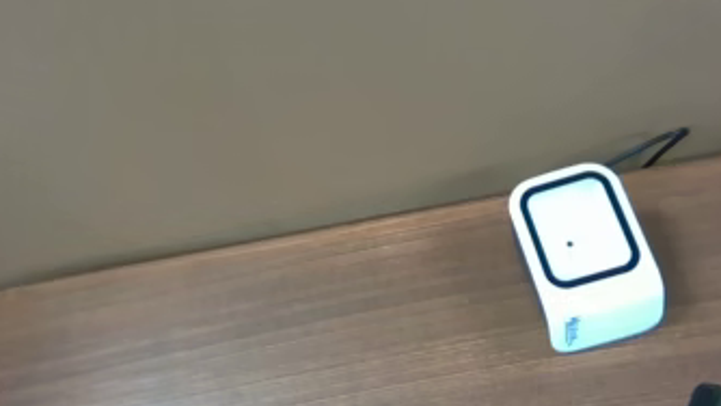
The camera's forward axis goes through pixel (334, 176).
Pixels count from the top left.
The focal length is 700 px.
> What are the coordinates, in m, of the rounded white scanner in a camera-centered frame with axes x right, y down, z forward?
(0.197, 0.066, 0.527)
